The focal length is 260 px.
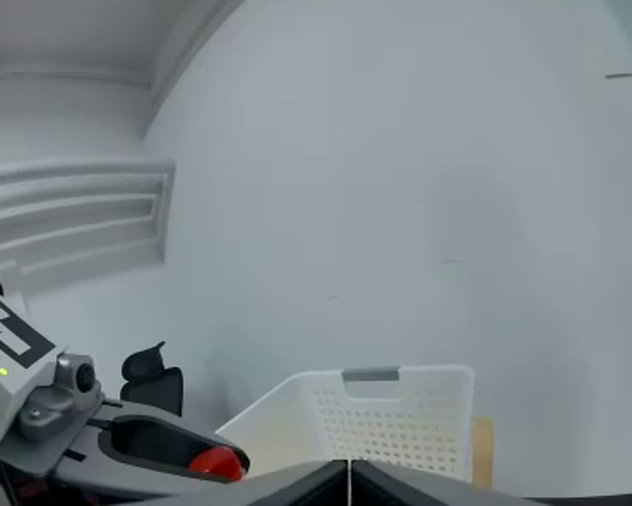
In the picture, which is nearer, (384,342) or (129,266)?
(384,342)

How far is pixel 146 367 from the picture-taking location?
112.7cm

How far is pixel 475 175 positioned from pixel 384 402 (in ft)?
2.09

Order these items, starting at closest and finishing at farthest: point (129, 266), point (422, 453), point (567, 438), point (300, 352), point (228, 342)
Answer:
point (422, 453)
point (567, 438)
point (300, 352)
point (228, 342)
point (129, 266)

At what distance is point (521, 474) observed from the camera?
504 millimetres

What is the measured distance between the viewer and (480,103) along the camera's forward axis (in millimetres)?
610

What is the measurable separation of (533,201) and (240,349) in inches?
54.41

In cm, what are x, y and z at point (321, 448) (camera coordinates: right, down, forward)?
(0.0, 29.5, 32.5)

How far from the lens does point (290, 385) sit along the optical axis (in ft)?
1.11

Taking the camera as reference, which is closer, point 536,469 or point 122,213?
point 536,469

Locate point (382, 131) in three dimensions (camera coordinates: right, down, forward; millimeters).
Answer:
(191, -378, 783)

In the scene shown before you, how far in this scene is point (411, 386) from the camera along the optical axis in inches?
9.86

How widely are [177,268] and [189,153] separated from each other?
2.223ft

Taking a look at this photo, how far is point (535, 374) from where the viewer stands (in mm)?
526

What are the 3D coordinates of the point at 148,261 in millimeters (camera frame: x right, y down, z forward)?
(-1112, 7, 1641)

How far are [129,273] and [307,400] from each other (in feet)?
5.50

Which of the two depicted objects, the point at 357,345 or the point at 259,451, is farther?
the point at 357,345

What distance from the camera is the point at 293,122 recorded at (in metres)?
0.97

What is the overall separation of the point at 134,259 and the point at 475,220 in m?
1.85

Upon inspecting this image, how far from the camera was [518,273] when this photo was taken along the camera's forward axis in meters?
0.57

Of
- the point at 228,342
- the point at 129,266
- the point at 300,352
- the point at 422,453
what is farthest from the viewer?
the point at 129,266

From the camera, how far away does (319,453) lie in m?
0.32

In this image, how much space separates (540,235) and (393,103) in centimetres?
56.0
